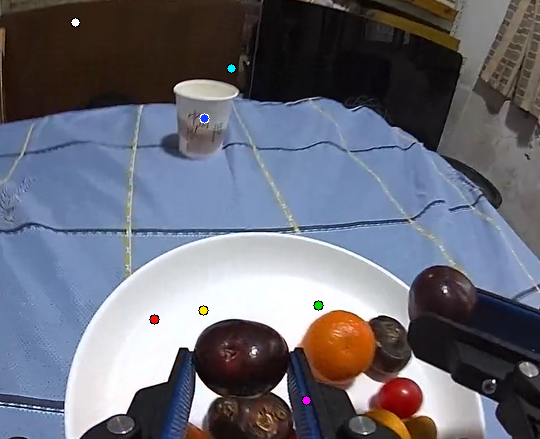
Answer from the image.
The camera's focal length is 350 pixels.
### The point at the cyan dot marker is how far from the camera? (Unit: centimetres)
118.9

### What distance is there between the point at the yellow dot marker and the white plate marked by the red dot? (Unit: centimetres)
3.6

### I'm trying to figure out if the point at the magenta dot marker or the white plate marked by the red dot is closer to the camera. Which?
point at the magenta dot marker

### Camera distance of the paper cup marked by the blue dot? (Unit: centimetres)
37.9

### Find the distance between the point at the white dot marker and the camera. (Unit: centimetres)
89.3

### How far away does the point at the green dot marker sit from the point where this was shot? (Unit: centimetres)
25.5

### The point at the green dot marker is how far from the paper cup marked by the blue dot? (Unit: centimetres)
24.0

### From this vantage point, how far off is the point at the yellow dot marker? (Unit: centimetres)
22.8

